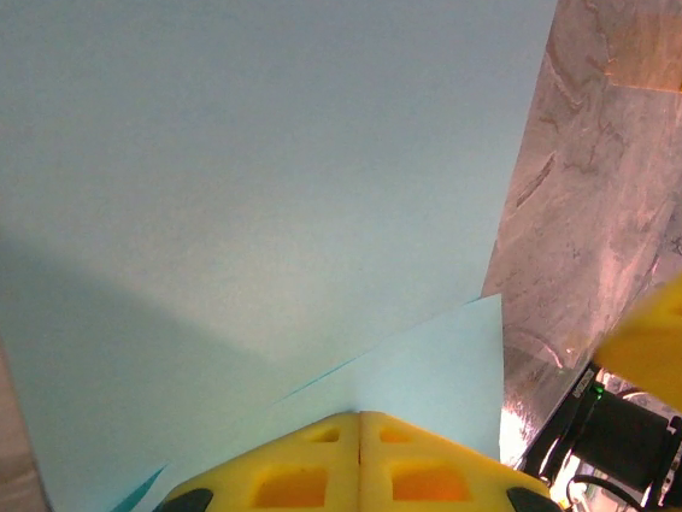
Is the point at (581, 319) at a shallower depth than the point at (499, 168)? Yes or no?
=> no
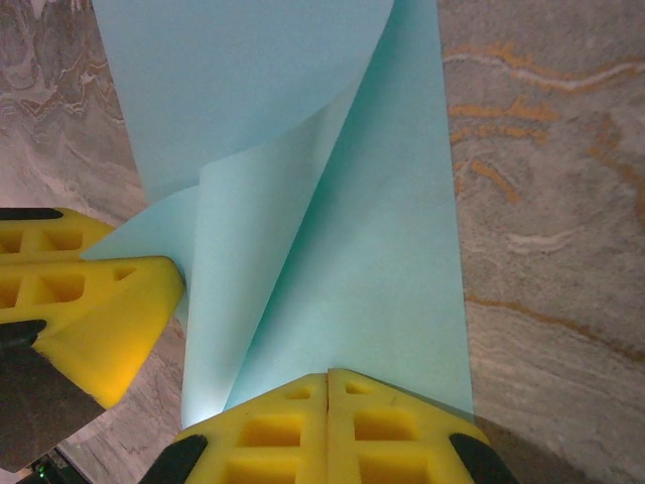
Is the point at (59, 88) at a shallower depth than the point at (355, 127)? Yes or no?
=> no
